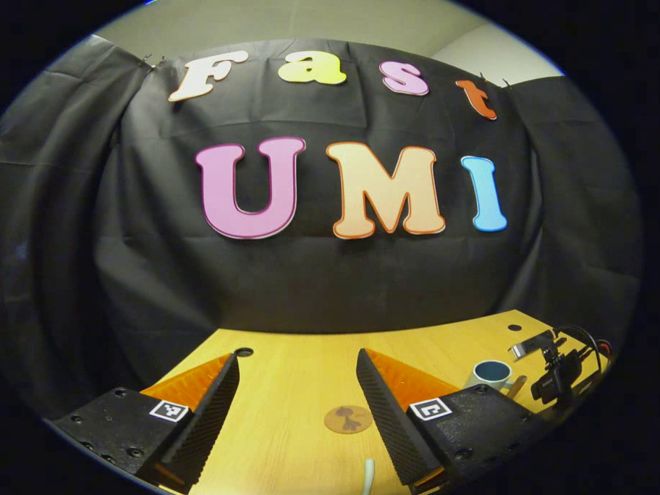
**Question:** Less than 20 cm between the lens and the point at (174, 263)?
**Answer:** no

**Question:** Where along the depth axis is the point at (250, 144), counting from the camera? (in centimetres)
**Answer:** 55.2

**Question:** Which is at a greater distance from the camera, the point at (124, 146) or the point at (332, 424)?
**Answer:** point at (124, 146)

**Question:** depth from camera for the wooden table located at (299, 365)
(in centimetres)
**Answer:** 44.7

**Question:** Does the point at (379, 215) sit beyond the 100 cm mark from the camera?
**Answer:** no

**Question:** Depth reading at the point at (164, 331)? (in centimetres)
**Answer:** 52.6

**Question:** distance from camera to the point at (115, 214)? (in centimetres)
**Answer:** 48.1

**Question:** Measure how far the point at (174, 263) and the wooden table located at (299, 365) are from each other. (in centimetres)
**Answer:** 46.8

